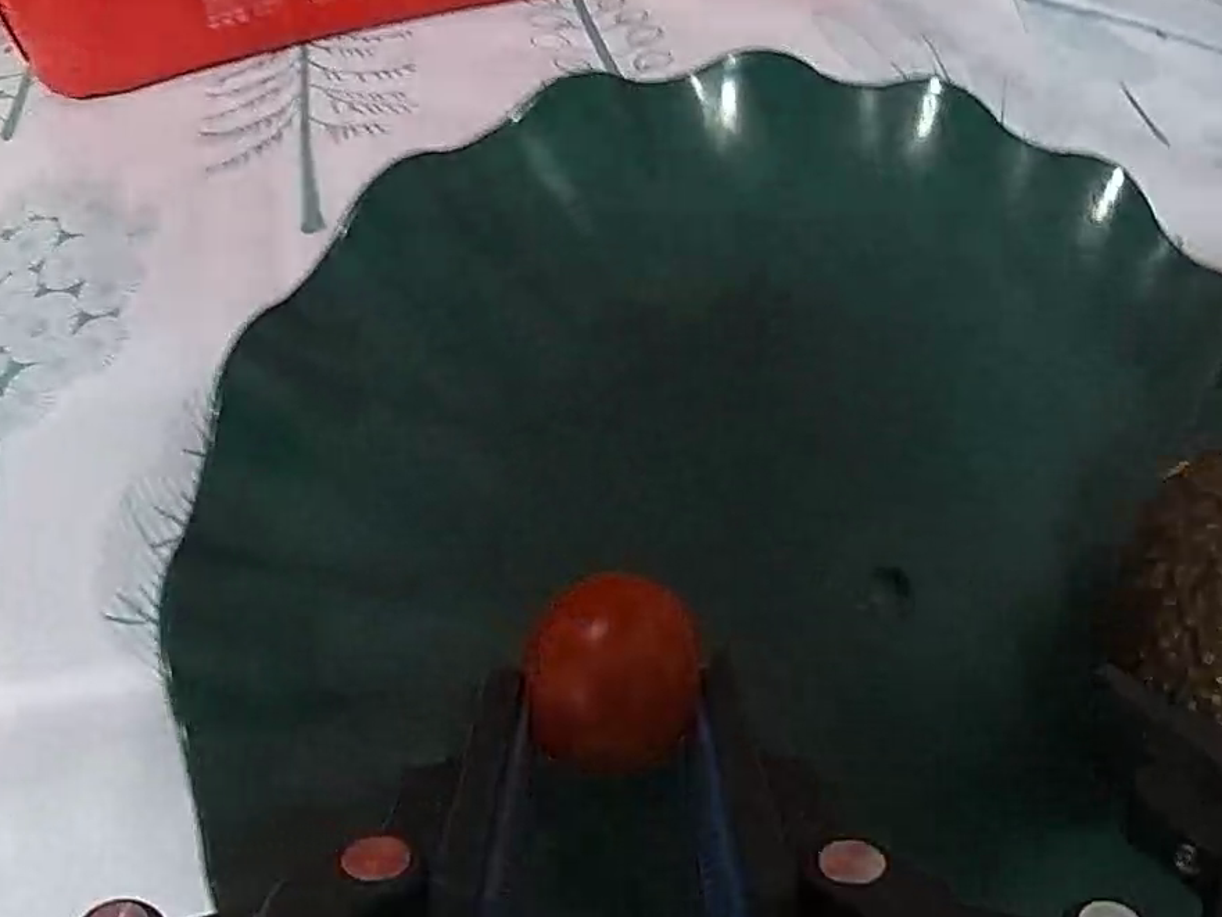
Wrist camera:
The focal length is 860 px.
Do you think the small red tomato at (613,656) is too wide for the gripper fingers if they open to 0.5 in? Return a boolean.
True

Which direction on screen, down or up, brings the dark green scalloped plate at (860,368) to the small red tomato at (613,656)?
down

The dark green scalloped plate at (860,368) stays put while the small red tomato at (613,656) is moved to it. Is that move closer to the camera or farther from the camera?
farther

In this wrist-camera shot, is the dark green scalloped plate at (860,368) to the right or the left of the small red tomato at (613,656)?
right

